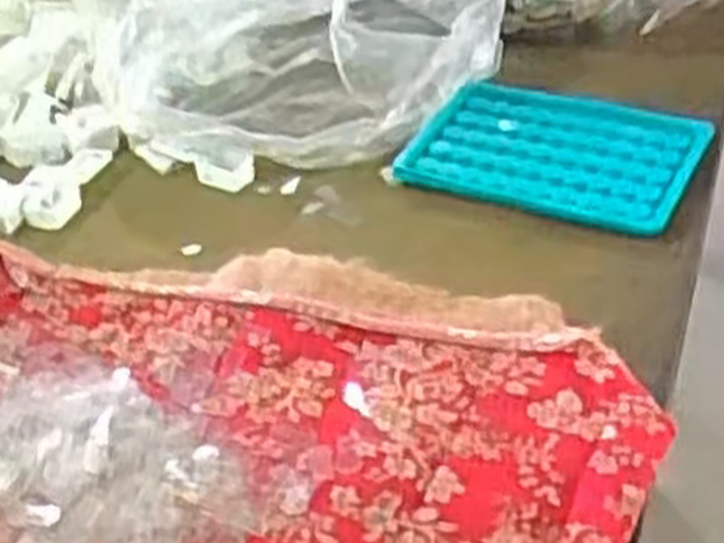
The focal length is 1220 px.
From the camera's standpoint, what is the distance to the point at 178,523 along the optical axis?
0.413 m

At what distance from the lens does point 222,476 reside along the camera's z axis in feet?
1.405

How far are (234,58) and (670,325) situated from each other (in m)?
0.279

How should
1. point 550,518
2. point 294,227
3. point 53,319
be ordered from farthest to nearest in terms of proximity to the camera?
point 294,227 → point 53,319 → point 550,518

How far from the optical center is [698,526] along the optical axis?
4.149ft

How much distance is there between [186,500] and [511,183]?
226 mm

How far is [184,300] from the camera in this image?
1.626ft

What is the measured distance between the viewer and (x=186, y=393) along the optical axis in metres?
0.462

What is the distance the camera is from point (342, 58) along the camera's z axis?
0.634m

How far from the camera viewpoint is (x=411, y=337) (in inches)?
18.62

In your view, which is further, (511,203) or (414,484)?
(511,203)

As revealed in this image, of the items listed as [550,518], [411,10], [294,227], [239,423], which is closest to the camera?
[550,518]

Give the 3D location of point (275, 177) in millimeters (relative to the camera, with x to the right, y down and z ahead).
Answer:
(-43, -46, 595)

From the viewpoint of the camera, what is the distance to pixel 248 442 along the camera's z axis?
0.445 m

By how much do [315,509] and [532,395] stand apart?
0.092 m

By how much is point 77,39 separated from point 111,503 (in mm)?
313

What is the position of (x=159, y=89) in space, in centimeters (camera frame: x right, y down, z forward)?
(-10.8, -9.7, 64.3)

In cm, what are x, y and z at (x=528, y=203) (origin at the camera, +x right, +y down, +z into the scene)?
(7.5, -3.1, 55.0)

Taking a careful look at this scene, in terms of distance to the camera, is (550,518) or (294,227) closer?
(550,518)

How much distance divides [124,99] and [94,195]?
2.15 inches

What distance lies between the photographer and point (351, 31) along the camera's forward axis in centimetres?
62.7

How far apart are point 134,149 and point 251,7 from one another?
9.7cm

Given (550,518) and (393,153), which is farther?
(393,153)
